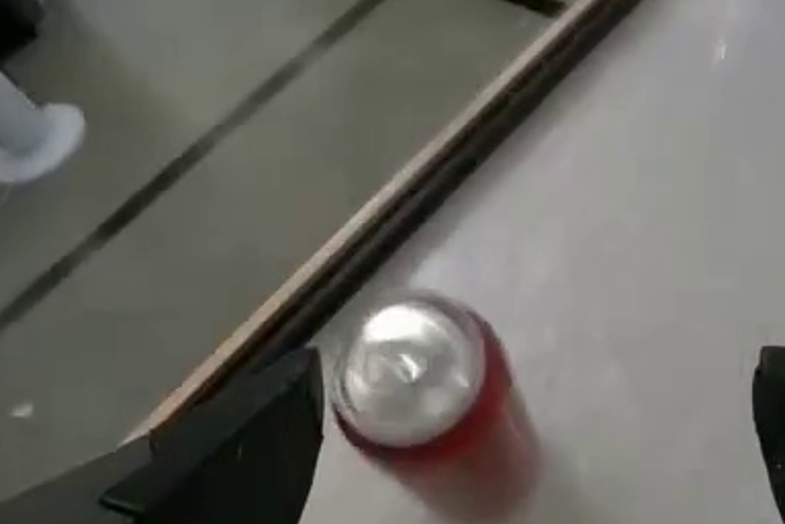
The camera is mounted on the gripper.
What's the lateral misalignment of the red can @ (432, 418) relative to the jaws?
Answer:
From here, 1.0 inches left.
